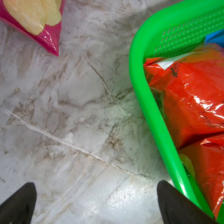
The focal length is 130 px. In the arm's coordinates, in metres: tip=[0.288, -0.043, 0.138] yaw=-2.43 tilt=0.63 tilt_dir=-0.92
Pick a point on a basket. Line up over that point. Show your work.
Basket: pixel (147, 108)
Spot straight below the gripper: (93, 158)
Gap right in the picture ~ 0.057 m
Gap up in the picture ~ 0.063 m
Picture right, in the arm's axes = (cos(yaw), sin(yaw)) = (cos(-2.43), sin(-2.43)) = (-0.757, -0.653)
Picture up, in the arm's axes = (-sin(yaw), cos(yaw)) = (0.653, -0.757)
Move = gap right * picture right + gap up * picture up = 0.057 * (-0.757, -0.653) + 0.063 * (0.653, -0.757) = (-0.002, -0.085) m
Target = tip + move = (0.288, -0.043) + (-0.002, -0.085) = (0.286, -0.128) m
Length of the move = sqrt((-0.002)**2 + (-0.085)**2) = 0.085 m
Lined up before the move (within 0.02 m)? 0.085 >= 0.02, so no
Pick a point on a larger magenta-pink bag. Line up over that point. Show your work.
Larger magenta-pink bag: pixel (43, 33)
Spot straight below the gripper: (93, 158)
Gap right in the picture ~ -0.078 m
Gap up in the picture ~ 0.184 m
Picture right, in the arm's axes = (cos(yaw), sin(yaw)) = (cos(-2.43), sin(-2.43)) = (-0.757, -0.653)
Picture up, in the arm's axes = (-sin(yaw), cos(yaw)) = (0.653, -0.757)
Move = gap right * picture right + gap up * picture up = -0.078 * (-0.757, -0.653) + 0.184 * (0.653, -0.757) = (0.179, -0.088) m
Target = tip + move = (0.288, -0.043) + (0.179, -0.088) = (0.467, -0.131) m
Length of the move = sqrt(0.179**2 + (-0.088)**2) = 0.199 m
Lined up before the move (within 0.02 m)? 0.199 >= 0.02, so no
